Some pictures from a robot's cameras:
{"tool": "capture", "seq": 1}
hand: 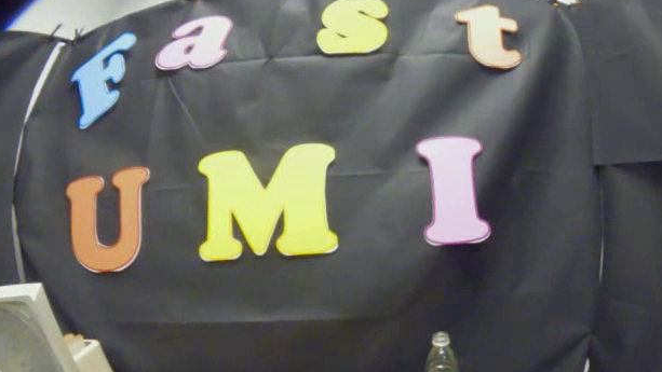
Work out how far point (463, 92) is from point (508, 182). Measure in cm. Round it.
About 32 centimetres.
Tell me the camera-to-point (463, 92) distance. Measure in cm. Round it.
About 90 centimetres.
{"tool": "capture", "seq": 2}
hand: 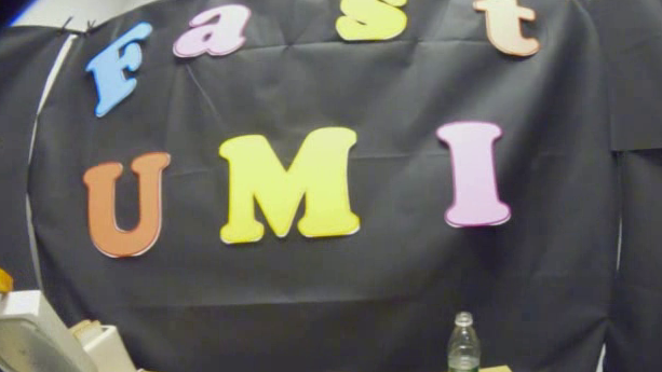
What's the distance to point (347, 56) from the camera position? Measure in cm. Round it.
About 91 centimetres.
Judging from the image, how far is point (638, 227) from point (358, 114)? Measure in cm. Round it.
About 82 centimetres.
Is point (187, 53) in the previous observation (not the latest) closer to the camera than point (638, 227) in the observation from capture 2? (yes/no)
No.
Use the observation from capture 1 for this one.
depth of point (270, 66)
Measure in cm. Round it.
About 92 centimetres.
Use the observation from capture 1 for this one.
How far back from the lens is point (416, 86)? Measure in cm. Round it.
About 90 centimetres.
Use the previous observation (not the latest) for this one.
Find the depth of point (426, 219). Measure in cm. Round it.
About 81 centimetres.
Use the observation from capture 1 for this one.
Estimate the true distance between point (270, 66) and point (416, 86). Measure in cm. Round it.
About 41 centimetres.
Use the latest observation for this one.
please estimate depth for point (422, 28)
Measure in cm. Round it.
About 92 centimetres.
